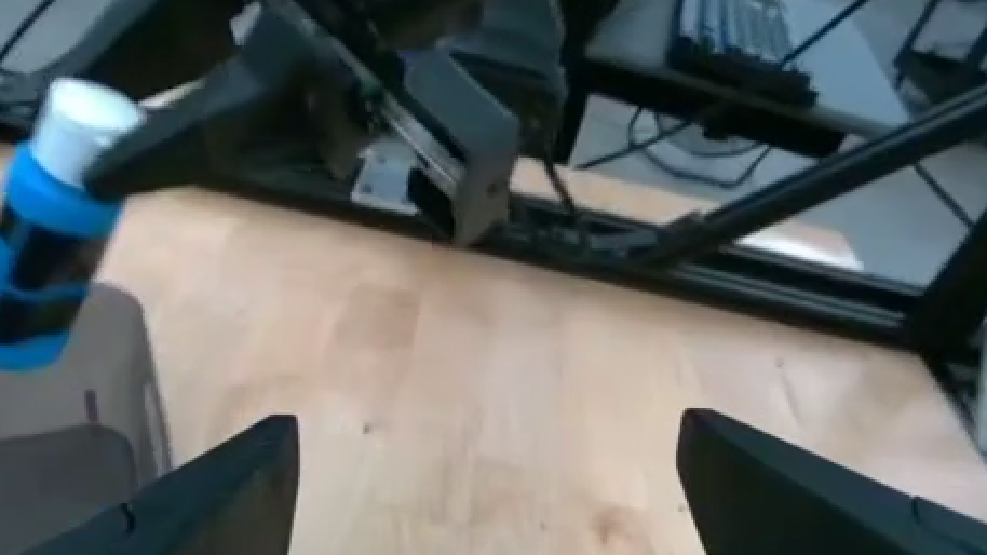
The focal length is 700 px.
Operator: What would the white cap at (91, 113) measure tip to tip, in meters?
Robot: 0.029
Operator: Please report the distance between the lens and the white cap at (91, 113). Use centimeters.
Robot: 19.7
